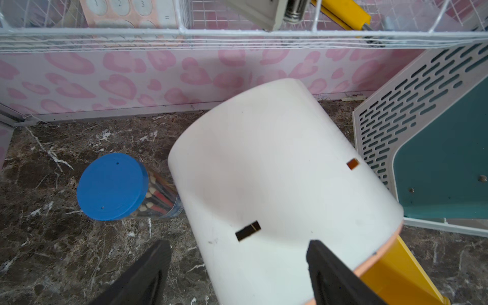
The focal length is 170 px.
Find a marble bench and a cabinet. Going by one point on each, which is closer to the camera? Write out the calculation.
Marble bench: at (53, 250), depth: about 33.7 cm
Cabinet: at (277, 164), depth: about 15.4 cm
Compare the depths: 15.4 < 33.7
Closer to the camera: cabinet
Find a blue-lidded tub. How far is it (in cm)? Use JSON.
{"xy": [112, 186], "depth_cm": 18.3}
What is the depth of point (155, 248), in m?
0.084
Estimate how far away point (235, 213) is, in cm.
14.9
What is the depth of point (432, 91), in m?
0.270
